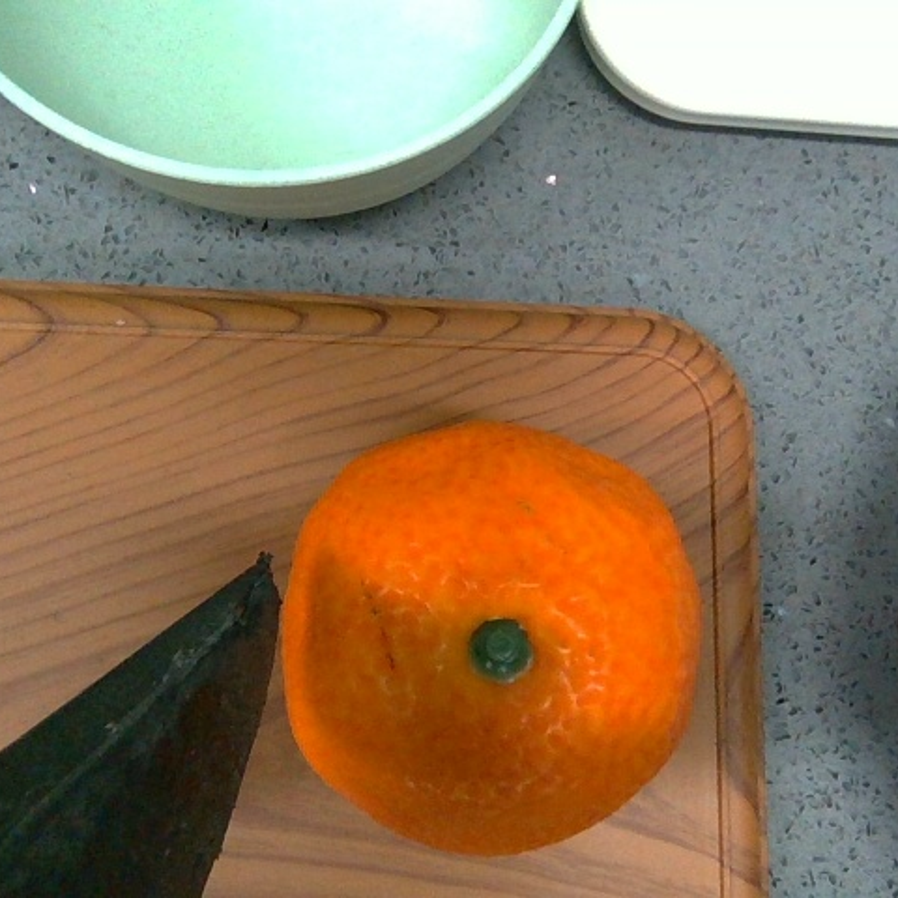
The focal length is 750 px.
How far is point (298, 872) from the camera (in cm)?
15.9
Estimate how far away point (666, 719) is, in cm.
11.0
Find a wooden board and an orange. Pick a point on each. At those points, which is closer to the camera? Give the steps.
Wooden board: at (101, 429), depth ≈ 17.0 cm
Orange: at (494, 637), depth ≈ 10.2 cm
Compare the depths: 10.2 < 17.0
Closer: orange
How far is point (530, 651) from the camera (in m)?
0.103
